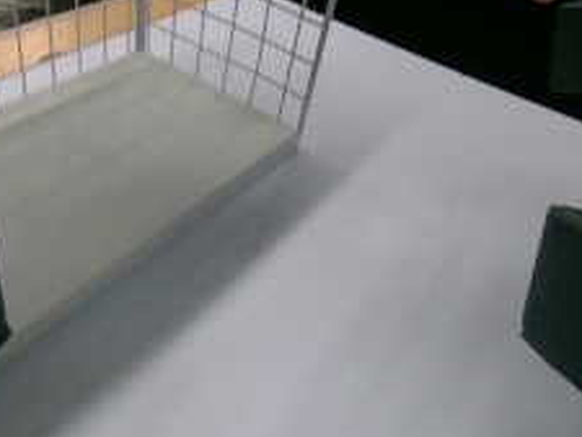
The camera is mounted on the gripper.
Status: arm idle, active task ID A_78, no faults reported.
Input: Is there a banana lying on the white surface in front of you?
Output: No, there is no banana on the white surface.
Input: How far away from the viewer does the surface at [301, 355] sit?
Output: approximately 27.3 cm
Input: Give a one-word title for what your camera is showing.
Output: Tabletop
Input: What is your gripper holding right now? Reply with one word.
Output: Nothing
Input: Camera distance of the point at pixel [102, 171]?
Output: approximately 31.9 cm
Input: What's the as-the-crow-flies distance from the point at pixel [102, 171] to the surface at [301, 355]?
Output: approximately 15.5 cm
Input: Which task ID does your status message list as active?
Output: Task ID A_78
